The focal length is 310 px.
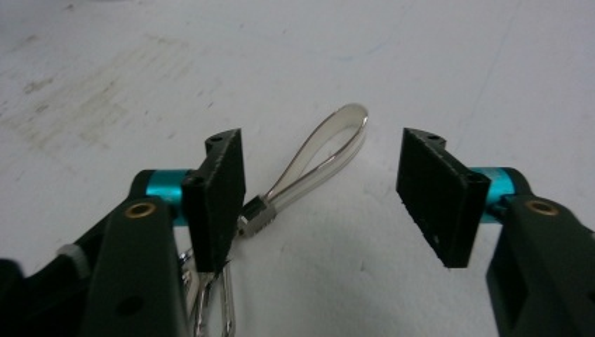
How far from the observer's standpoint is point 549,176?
15.2 cm

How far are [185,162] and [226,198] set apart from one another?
100 mm

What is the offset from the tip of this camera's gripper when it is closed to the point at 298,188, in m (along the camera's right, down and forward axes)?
(-0.008, 0.004, 0.046)

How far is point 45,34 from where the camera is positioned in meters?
0.274

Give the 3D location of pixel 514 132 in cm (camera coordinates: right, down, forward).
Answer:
(12.1, -2.0, 16.8)

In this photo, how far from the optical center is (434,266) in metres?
0.134

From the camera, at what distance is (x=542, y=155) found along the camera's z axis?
0.522ft

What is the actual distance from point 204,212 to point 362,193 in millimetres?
98

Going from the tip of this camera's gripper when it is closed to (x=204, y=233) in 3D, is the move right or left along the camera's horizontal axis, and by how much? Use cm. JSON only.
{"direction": "left", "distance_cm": 3.3}

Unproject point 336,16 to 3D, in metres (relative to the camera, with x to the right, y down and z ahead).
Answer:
(0.031, -0.122, 0.244)

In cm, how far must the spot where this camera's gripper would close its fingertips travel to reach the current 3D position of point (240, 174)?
2.9

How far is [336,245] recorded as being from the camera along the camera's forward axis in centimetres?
14.4

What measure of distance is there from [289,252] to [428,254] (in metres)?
0.063

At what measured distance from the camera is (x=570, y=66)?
0.191m

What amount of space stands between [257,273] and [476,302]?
0.094 metres

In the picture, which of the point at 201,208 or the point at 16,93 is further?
the point at 16,93

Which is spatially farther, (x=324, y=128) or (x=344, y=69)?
(x=344, y=69)

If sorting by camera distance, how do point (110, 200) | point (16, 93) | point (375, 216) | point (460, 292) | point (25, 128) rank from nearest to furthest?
point (460, 292) → point (375, 216) → point (110, 200) → point (25, 128) → point (16, 93)

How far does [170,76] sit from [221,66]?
0.038 meters

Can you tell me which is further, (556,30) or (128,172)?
(556,30)

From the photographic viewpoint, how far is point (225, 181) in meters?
0.090

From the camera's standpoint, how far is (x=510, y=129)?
0.170 m

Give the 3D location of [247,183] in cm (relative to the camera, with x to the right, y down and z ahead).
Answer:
(-2.7, 0.8, 16.7)

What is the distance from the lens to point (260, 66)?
219 mm

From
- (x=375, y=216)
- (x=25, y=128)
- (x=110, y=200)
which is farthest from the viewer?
(x=25, y=128)

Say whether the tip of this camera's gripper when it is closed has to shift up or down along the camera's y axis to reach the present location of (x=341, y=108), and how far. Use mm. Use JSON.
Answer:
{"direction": "up", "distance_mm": 40}

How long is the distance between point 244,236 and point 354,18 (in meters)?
0.190
